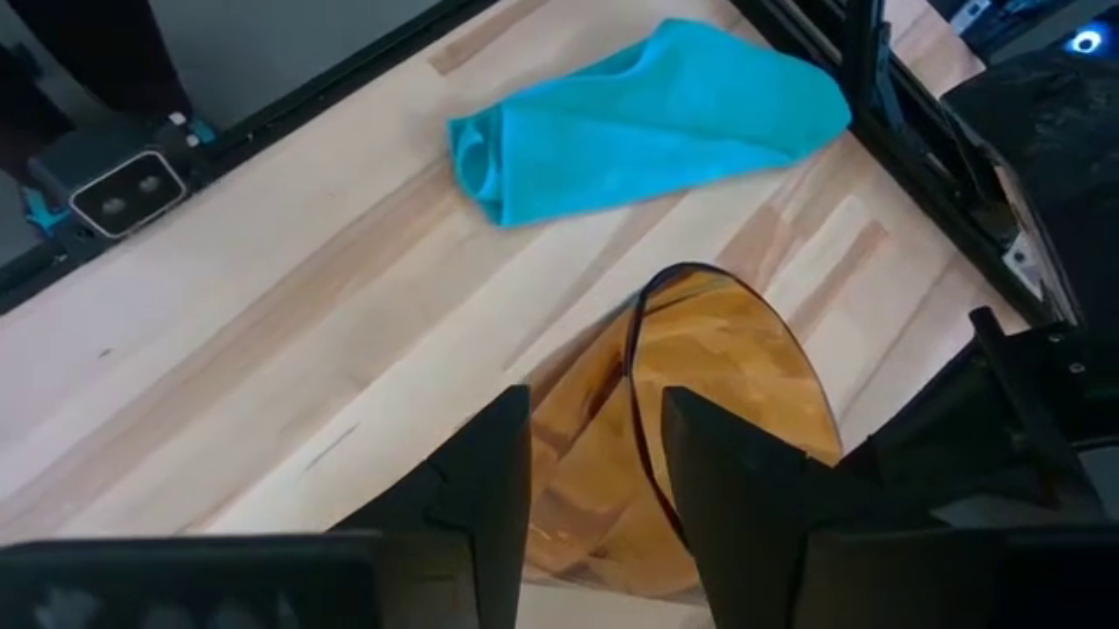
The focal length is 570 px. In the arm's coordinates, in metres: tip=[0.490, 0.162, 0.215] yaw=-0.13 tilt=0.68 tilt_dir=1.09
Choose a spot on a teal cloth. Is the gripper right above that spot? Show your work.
Teal cloth: at (696, 110)
Where the gripper would land: (468, 455)
Offset right in the image ≈ 0.146 m
Offset up in the image ≈ 0.235 m
Image right, in the arm's axes = (cos(yaw), sin(yaw)) = (cos(-0.13), sin(-0.13)) = (0.992, -0.130)
Image up, in the arm's axes = (-sin(yaw), cos(yaw)) = (0.130, 0.992)
Move = offset right × image right + offset up × image up = 0.146 × (0.992, -0.130) + 0.235 × (0.130, 0.992) = (0.175, 0.214) m
Goal = tip + move = (0.490, 0.162) + (0.175, 0.214) = (0.665, 0.376) m
Distance to move = √(0.175² + 0.214²) = 0.276 m
Lined up (within 0.02 m)? 0.276 ≥ 0.02, so no
